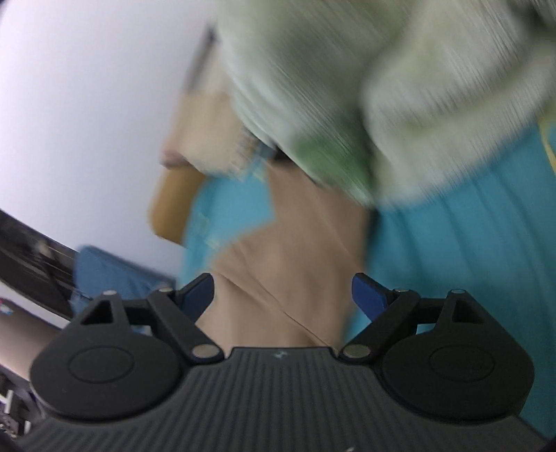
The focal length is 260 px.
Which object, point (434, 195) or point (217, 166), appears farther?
point (217, 166)

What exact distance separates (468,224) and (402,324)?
0.282 ft

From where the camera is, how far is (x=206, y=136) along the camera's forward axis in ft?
2.07

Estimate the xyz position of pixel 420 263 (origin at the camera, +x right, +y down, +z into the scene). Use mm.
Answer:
(83, 29, 138)

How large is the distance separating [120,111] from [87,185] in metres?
0.39

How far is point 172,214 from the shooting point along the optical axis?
0.93 metres

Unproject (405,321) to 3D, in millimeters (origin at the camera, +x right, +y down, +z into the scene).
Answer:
(38, 34, 70)

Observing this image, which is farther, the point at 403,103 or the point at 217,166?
the point at 217,166

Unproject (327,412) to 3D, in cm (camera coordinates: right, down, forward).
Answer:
(0.9, 3.8, 3.9)

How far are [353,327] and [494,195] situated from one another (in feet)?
0.39

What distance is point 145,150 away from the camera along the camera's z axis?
918mm

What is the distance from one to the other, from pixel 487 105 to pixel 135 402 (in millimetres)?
173

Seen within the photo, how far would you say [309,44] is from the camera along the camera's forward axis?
0.389ft

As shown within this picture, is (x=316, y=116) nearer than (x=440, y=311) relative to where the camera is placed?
No

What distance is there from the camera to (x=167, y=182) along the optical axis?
896mm

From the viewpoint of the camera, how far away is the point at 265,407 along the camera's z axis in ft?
0.13

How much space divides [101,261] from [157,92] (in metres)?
0.89

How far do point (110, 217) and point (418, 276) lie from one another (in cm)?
127.0

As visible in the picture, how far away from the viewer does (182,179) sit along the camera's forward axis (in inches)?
34.04

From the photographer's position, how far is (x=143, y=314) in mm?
77

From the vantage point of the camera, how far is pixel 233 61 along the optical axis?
14.5cm

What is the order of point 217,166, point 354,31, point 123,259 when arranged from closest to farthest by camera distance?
point 354,31
point 217,166
point 123,259

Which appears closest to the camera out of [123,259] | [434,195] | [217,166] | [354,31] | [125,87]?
[354,31]
